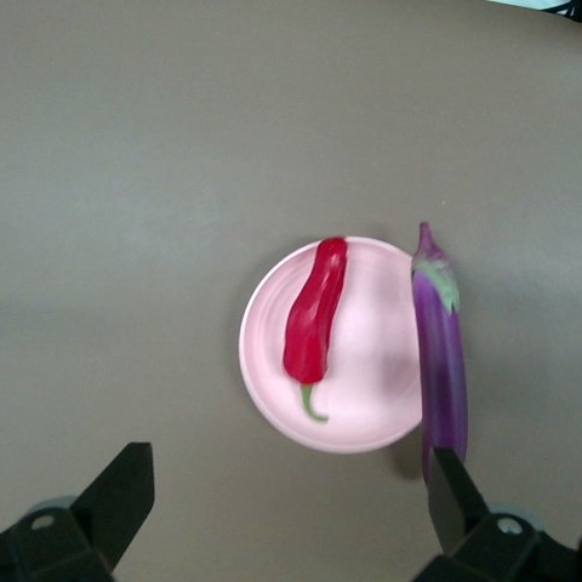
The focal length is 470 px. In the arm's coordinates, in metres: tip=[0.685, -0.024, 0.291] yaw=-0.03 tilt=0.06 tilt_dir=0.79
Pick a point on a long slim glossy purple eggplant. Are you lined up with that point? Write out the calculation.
Long slim glossy purple eggplant: at (434, 290)
Where the gripper would land: (299, 353)
Error right in the image ≈ 0.108 m
Error up in the image ≈ 0.054 m
Image right, in the arm's axes = (cos(yaw), sin(yaw)) = (cos(-0.03), sin(-0.03)) = (1.000, -0.030)
Image up, in the arm's axes = (-sin(yaw), cos(yaw)) = (0.030, 1.000)
Move = error right · image right + error up · image up = 0.108 · (1.000, -0.030) + 0.054 · (0.030, 1.000) = (0.110, 0.051) m
Goal = tip + move = (0.685, -0.024) + (0.110, 0.051) = (0.795, 0.027) m
Length of the move = √(0.110² + 0.051²) = 0.121 m
Lined up (within 0.02 m)? 0.121 ≥ 0.02, so no
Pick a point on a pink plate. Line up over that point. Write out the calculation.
Pink plate: at (367, 394)
Where the gripper would land: (299, 353)
Error right in the image ≈ 0.065 m
Error up in the image ≈ -0.049 m
Image right, in the arm's axes = (cos(yaw), sin(yaw)) = (cos(-0.03), sin(-0.03)) = (1.000, -0.030)
Image up, in the arm's axes = (-sin(yaw), cos(yaw)) = (0.030, 1.000)
Move = error right · image right + error up · image up = 0.065 · (1.000, -0.030) + (-0.049) · (0.030, 1.000) = (0.064, -0.051) m
Goal = tip + move = (0.685, -0.024) + (0.064, -0.051) = (0.749, -0.075) m
Length of the move = √(0.064² + (-0.051)²) = 0.082 m
Lined up already (within 0.02 m)? 0.082 ≥ 0.02, so no
